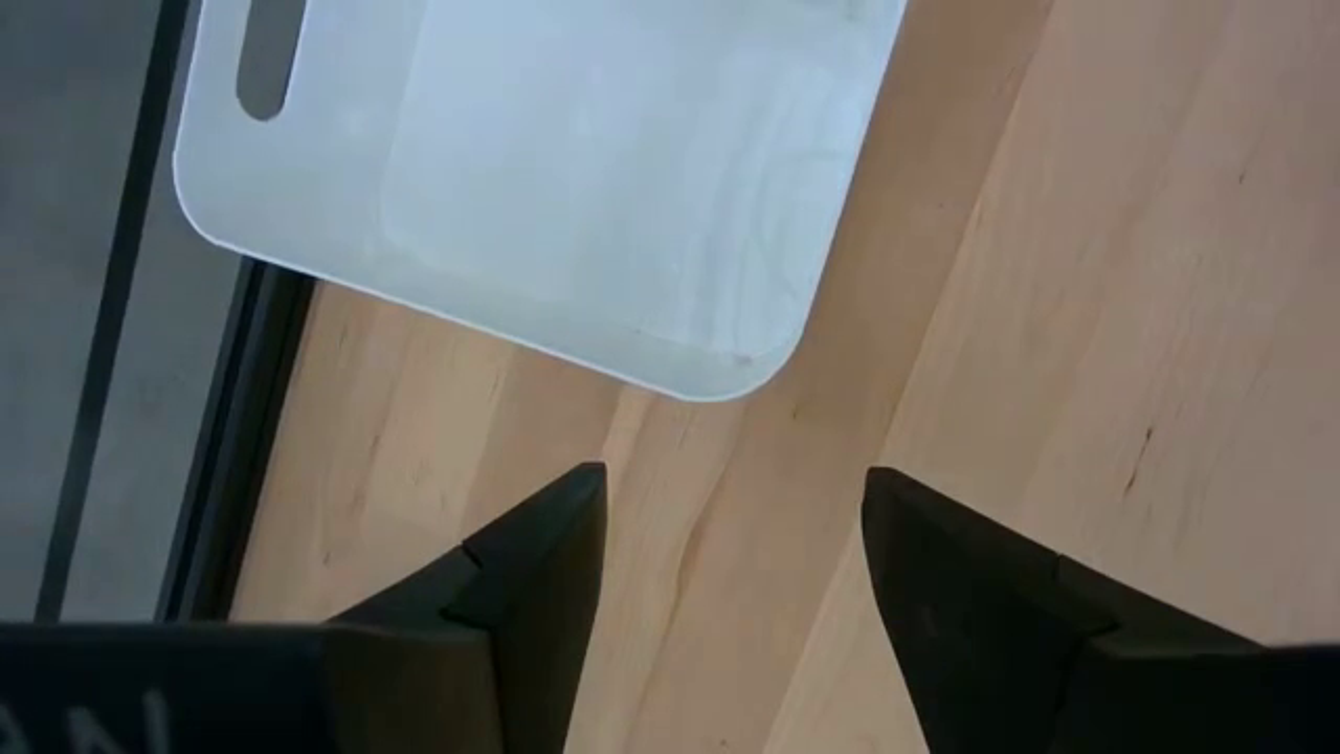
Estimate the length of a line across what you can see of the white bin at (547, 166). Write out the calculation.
Actual span ≈ 20.5 cm
Edges: (181, 200), (842, 200)
Span in the image = 842 − 181 = 661 px
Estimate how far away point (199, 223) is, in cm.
20.0
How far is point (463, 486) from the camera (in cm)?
27.3
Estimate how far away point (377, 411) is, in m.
0.28
